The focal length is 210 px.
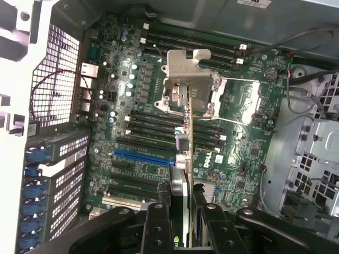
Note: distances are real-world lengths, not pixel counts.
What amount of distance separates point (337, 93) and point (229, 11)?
0.670ft

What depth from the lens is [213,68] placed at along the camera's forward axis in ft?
1.039

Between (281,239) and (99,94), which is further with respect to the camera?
(99,94)

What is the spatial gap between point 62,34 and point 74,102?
9.5 centimetres

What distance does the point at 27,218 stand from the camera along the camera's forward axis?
231 mm

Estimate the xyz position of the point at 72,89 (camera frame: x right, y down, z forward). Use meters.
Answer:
(-0.133, -0.055, 0.287)

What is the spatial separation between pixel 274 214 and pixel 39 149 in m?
0.350

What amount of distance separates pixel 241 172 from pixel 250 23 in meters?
0.220

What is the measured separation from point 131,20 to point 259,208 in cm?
36.4

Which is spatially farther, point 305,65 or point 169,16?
point 305,65

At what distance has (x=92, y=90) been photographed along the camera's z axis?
315 millimetres

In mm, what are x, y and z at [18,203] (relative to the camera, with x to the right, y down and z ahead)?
(-142, 69, 194)

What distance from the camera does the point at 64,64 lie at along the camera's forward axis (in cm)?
25.2

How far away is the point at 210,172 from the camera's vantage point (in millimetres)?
341

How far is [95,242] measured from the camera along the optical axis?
84 millimetres

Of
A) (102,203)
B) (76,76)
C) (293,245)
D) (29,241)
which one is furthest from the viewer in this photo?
(102,203)

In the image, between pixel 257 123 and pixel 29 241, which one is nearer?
pixel 29 241

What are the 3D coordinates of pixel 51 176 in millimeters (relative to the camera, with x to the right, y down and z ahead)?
(-134, 53, 236)

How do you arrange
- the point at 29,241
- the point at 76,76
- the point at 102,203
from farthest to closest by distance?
the point at 102,203
the point at 76,76
the point at 29,241

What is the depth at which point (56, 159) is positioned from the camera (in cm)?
23.8

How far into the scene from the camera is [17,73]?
0.576 feet

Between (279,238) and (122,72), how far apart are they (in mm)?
294

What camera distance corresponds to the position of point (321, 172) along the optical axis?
0.298 meters
